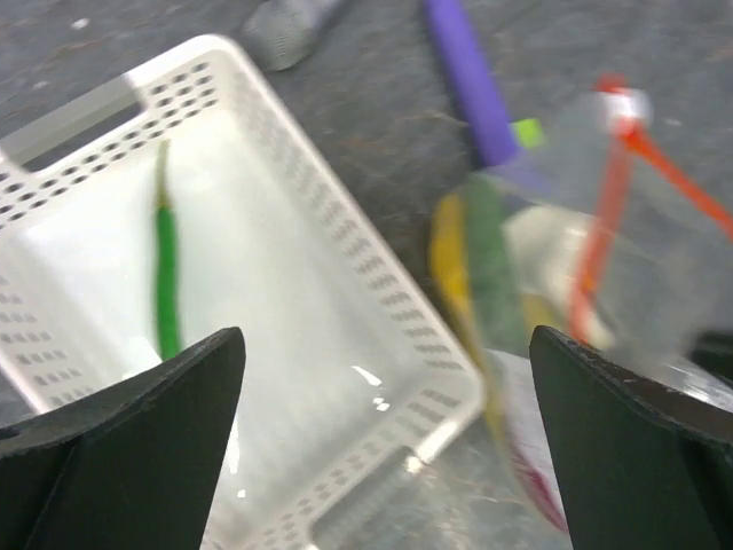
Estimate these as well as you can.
forward distance from the jaw tips along the tool axis to the white basket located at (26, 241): 153 mm.
side shift to align with the white basket: 248 mm to the left.
